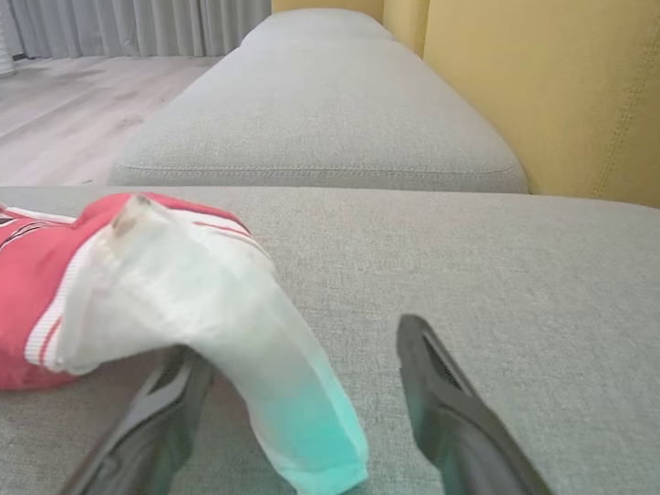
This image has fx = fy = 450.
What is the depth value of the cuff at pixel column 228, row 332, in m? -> Around 0.094 m
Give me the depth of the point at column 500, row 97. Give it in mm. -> Around 763 mm
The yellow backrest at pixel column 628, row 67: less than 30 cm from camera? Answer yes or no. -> No
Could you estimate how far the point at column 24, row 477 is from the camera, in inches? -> Around 5.7 in
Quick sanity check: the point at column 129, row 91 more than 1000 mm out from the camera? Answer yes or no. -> Yes
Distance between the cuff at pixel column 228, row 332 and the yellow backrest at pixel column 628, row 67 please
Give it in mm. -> Around 536 mm
